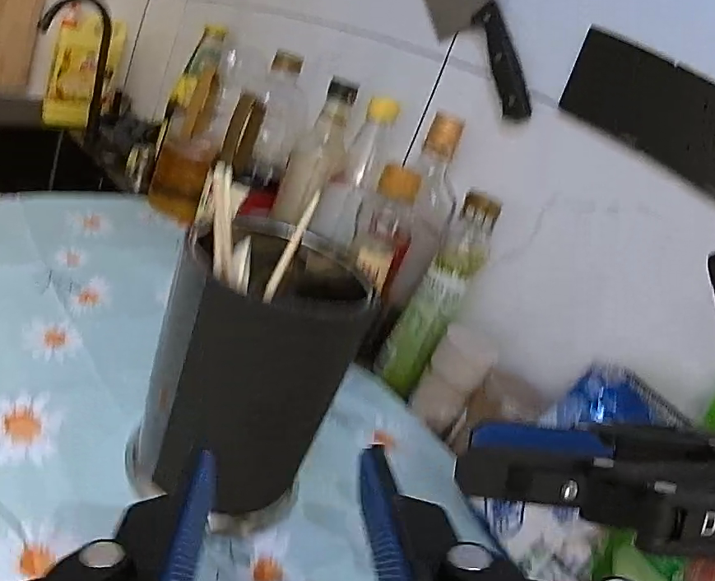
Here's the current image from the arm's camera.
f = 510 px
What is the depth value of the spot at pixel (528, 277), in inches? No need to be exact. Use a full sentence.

From the lens, the spot at pixel (528, 277) is about 18 inches away.

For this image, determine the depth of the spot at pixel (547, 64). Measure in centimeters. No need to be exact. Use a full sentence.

From where the picture was taken, the spot at pixel (547, 64) is about 42 centimeters away.

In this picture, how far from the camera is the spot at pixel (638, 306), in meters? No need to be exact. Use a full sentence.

From the lens, the spot at pixel (638, 306) is about 0.39 meters away.

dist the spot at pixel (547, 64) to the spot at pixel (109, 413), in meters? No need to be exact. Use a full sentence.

The segment joining the spot at pixel (547, 64) and the spot at pixel (109, 413) has a length of 0.48 meters.

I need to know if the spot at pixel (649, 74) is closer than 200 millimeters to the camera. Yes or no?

no

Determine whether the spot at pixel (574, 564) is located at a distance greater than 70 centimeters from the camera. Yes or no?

no

